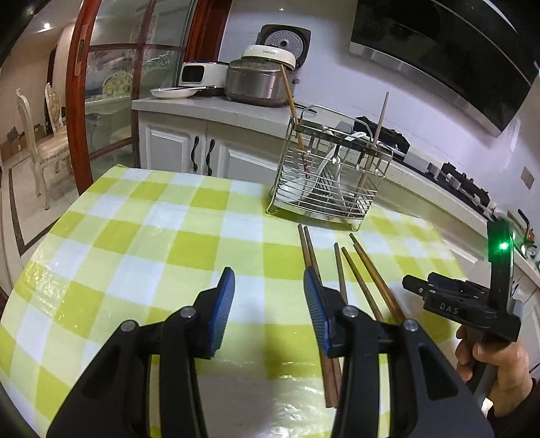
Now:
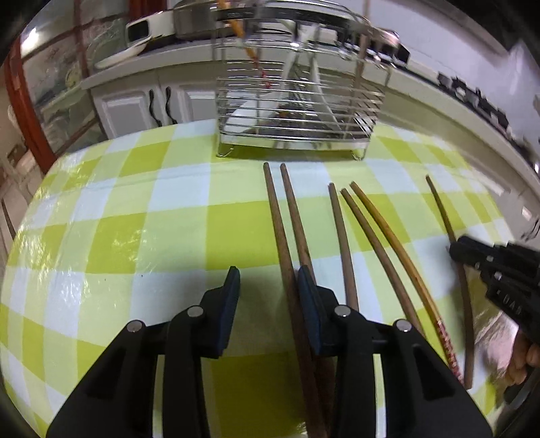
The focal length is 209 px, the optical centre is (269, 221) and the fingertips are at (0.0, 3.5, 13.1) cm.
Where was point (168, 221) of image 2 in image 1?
[236, 246]
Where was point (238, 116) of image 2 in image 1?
[284, 190]
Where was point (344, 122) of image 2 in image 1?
[349, 206]
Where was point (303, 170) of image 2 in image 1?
[319, 232]
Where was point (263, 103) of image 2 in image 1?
[302, 187]
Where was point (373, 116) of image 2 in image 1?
[369, 203]
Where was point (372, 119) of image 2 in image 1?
[367, 205]
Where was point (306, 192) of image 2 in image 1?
[321, 246]
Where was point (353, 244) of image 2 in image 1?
[347, 278]
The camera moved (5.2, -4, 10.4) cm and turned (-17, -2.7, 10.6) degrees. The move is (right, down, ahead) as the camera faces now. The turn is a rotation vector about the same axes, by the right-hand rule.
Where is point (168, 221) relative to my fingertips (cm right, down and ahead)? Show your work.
Match in image 1: (236, 246)
Lens distortion: too large to triangulate
Estimated depth ≈ 15.4 cm
Right of the camera ≈ -8.1 cm
Down from the camera ≈ 0.0 cm
Offset = (right, down, depth) - fingertips = (-8.1, 0.0, 15.4) - (0.0, 3.5, 13.1) = (-8.1, -3.5, 2.3) cm
Between the fingers? no
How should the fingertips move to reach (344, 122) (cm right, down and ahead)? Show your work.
Match in image 1: (349, 206)
Lens distortion: too large to triangulate
Estimated depth ≈ 16.9 cm
Right of the camera ≈ 6.9 cm
Down from the camera ≈ -9.2 cm
Offset = (right, down, depth) - fingertips = (6.9, -9.2, 16.9) - (0.0, 3.5, 13.1) = (6.9, -12.7, 3.8) cm
Between the fingers? no
